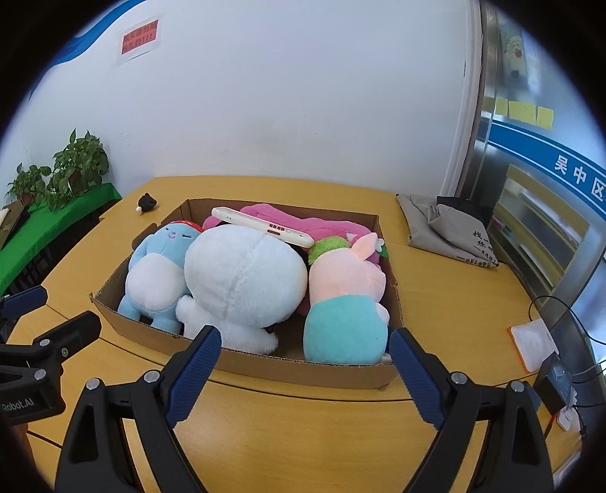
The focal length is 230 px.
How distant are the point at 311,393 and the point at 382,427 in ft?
0.358

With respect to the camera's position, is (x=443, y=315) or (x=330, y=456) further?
(x=443, y=315)

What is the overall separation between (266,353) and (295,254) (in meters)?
0.135

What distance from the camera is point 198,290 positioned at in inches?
9.86

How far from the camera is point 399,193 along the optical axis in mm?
886

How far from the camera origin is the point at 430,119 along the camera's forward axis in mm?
671

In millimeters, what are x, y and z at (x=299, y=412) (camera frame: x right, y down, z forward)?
(-5, 189, 251)

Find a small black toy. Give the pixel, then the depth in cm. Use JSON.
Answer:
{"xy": [147, 201], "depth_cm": 61.0}

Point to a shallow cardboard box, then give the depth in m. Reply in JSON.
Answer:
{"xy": [303, 369], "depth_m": 0.239}

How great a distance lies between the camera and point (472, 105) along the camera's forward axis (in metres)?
0.579

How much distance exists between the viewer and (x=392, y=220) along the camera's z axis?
0.676 m

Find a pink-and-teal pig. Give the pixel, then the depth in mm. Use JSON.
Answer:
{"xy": [344, 304], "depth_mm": 259}

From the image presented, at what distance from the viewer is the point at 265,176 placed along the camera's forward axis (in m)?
0.900

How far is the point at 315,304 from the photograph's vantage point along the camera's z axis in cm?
28.3

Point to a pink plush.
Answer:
(280, 220)

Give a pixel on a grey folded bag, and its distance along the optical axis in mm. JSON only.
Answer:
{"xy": [446, 232], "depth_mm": 556}

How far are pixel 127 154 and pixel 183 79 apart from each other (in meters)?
0.485

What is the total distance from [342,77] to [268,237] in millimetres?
736

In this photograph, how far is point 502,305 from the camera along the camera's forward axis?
413mm

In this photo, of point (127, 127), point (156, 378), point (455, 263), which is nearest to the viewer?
point (156, 378)

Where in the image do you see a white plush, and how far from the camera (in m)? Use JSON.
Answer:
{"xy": [242, 277], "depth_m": 0.244}

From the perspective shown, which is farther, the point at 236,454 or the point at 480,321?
the point at 480,321

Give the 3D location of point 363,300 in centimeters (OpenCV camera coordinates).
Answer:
(6.9, 4.4, 26.3)
